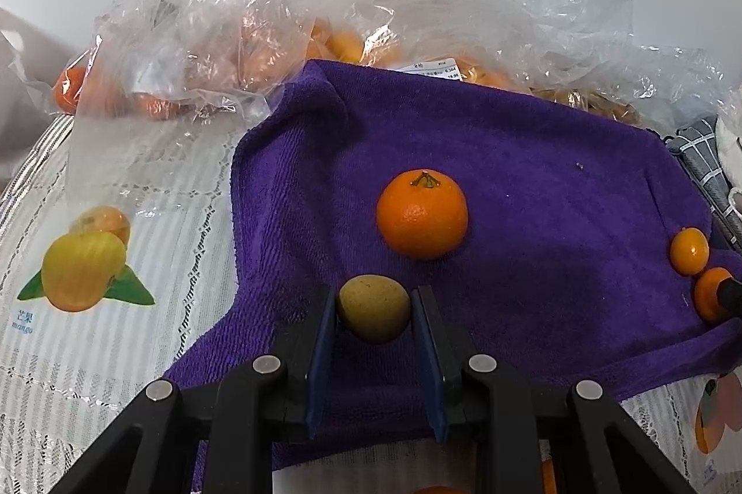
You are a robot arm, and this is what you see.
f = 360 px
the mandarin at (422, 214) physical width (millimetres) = 42
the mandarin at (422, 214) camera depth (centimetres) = 15.0
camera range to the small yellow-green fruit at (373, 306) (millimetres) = 108
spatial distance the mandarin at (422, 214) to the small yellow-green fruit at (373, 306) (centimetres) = 5.4
